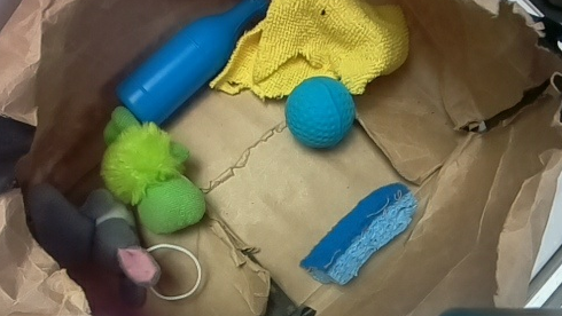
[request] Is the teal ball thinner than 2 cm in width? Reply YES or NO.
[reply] NO
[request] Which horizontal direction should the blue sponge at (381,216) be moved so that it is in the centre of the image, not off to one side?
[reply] left
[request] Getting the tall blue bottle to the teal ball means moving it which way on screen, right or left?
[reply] right
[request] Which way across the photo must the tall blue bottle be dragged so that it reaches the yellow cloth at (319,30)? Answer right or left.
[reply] right
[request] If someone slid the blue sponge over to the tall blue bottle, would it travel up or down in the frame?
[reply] up
